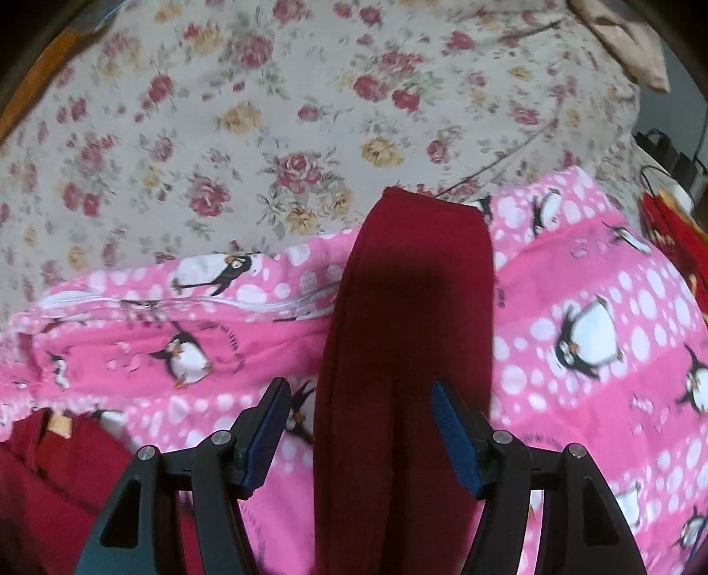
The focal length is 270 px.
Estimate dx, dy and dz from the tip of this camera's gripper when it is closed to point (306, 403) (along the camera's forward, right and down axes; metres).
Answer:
(0.033, -0.032, 0.019)

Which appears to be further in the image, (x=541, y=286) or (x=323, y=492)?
(x=541, y=286)

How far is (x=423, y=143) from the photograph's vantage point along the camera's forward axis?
16.3 centimetres

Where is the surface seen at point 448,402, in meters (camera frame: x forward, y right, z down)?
(0.094, 0.034, 0.033)

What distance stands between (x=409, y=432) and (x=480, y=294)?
0.09 m

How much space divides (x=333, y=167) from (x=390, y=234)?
0.200 feet

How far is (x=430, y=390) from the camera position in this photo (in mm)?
132

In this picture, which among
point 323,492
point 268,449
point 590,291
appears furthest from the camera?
point 590,291

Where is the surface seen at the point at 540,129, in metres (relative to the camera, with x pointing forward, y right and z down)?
(0.163, 0.167, -0.167)

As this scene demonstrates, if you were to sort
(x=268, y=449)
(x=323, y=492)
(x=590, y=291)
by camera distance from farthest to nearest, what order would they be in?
(x=590, y=291)
(x=323, y=492)
(x=268, y=449)

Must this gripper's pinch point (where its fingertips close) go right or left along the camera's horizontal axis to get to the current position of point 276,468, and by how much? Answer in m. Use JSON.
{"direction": "left", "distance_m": 0.046}

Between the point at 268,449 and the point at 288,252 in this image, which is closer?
the point at 268,449

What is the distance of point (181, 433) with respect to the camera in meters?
0.14

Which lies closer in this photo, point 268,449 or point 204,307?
point 268,449

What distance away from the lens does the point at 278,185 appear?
15.9cm

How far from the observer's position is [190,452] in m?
0.07

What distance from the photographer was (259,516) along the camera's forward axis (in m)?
0.11

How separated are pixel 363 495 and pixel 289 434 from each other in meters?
0.06

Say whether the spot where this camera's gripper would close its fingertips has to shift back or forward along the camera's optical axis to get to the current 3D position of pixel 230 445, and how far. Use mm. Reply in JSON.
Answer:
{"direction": "back", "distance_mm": 60}

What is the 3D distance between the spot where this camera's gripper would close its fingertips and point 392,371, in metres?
0.02

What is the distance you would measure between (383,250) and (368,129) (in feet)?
0.30

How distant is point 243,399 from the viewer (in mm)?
163

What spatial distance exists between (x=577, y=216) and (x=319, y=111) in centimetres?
21.9

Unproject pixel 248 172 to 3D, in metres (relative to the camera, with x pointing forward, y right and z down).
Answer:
(0.152, -0.071, -0.093)

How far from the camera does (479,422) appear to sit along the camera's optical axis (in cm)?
8.1

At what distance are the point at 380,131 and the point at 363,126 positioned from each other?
1.2 centimetres

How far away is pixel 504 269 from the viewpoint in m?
0.17
